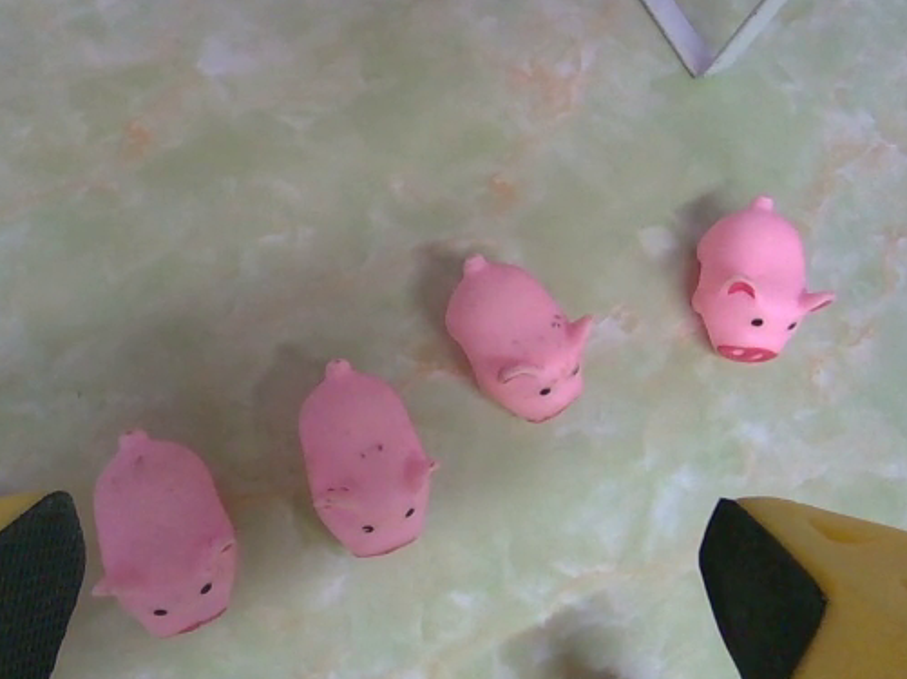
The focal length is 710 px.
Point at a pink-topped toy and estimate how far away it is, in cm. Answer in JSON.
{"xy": [750, 299], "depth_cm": 20.9}
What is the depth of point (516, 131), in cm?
25.1
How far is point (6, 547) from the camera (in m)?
0.080
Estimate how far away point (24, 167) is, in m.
0.225
